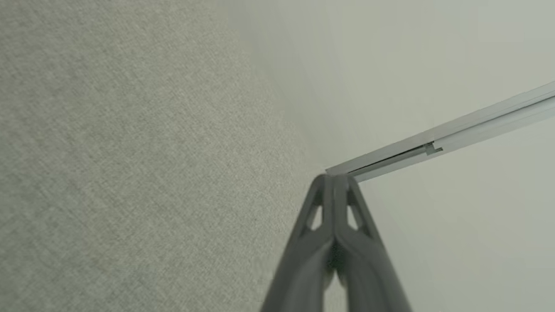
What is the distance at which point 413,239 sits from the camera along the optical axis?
2.705ft

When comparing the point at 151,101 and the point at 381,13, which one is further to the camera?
the point at 381,13

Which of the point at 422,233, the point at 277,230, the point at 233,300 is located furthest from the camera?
the point at 422,233

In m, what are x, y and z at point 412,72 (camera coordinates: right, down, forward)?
(0.262, -0.165, 0.647)

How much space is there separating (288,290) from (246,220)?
0.679 ft

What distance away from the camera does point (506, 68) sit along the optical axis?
0.589 meters

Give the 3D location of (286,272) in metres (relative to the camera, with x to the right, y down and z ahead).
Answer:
(0.002, 0.023, 0.070)

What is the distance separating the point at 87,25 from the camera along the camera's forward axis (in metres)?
0.222

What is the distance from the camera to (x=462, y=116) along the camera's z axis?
25.77 inches

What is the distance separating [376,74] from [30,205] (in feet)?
2.027

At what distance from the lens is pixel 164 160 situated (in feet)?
0.748

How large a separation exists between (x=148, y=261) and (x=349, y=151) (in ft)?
2.029

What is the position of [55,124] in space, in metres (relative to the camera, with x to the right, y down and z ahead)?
(-0.104, -0.015, 0.184)

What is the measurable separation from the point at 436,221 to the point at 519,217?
18.6 centimetres

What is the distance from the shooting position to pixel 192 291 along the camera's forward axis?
0.676 feet

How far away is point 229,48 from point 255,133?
3.79 inches

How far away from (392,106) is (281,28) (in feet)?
0.886

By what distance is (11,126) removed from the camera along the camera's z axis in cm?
16.7

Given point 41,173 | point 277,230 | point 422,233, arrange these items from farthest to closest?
point 422,233 → point 277,230 → point 41,173

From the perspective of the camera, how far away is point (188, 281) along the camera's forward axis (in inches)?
8.16

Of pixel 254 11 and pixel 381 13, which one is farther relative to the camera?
pixel 254 11

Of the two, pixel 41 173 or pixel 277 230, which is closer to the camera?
pixel 41 173

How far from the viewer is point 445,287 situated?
0.858 m
